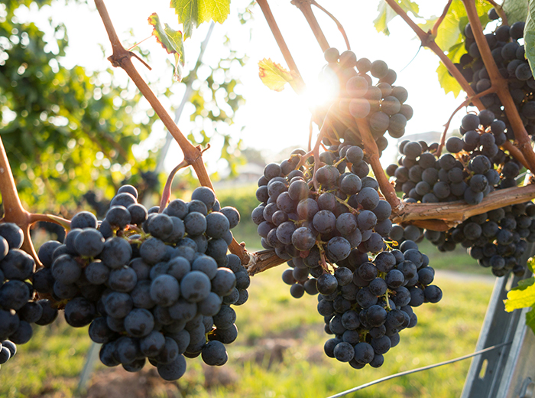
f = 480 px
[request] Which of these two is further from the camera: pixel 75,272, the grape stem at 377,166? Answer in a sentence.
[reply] Of pixel 75,272 and the grape stem at 377,166, the more distant from the viewpoint is the grape stem at 377,166.
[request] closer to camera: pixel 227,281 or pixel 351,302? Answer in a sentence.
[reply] In the comparison between pixel 227,281 and pixel 351,302, the closer to the camera is pixel 227,281.
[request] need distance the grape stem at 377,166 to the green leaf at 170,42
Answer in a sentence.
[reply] The actual distance between the grape stem at 377,166 and the green leaf at 170,42 is close to 15.3 cm.
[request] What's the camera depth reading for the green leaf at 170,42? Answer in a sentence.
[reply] By my estimate, the green leaf at 170,42 is 29.8 cm from the camera.
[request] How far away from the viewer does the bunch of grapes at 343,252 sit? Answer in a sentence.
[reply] From where the picture was taken, the bunch of grapes at 343,252 is about 26.5 cm away.
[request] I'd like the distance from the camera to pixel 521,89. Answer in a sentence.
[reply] The camera is separated from pixel 521,89 by 37.2 cm.
